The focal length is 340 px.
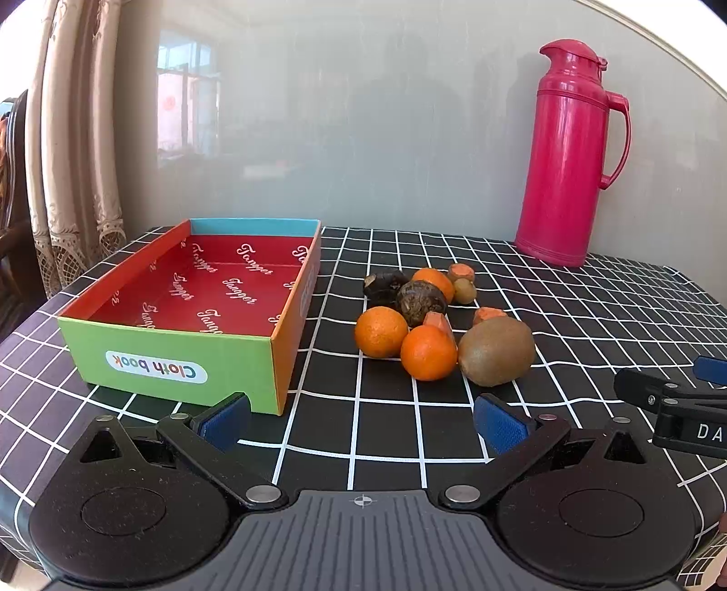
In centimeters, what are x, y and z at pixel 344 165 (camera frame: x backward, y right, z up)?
(-53.8, -3.3, 25.0)

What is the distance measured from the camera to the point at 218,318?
285mm

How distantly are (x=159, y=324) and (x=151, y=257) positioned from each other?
0.258 feet

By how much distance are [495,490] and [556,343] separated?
274 millimetres

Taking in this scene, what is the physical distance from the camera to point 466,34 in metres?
0.412

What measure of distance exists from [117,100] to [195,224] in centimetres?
44.6

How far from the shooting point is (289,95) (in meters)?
0.479

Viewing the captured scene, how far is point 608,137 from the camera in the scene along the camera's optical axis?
469 mm

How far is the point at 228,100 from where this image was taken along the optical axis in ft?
1.570

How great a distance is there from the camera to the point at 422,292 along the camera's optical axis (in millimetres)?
282

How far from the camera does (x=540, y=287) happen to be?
396 millimetres

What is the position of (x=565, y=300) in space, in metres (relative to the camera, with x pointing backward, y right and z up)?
(-0.370, 0.251, 0.016)

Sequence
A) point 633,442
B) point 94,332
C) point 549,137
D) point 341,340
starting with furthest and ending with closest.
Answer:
point 549,137
point 341,340
point 94,332
point 633,442

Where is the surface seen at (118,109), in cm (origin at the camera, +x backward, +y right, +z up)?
(-46.1, -50.0, 41.6)

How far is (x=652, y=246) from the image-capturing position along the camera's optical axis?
560 mm

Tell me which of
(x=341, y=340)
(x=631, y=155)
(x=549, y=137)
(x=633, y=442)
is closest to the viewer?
(x=633, y=442)

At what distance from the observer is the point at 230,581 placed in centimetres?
3.6

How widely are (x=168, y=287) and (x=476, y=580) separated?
37.7 cm

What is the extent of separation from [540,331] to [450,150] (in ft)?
1.202

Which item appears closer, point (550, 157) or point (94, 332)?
point (94, 332)

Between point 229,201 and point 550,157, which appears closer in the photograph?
point 550,157

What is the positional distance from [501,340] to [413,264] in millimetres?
226

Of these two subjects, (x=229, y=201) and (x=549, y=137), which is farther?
(x=229, y=201)
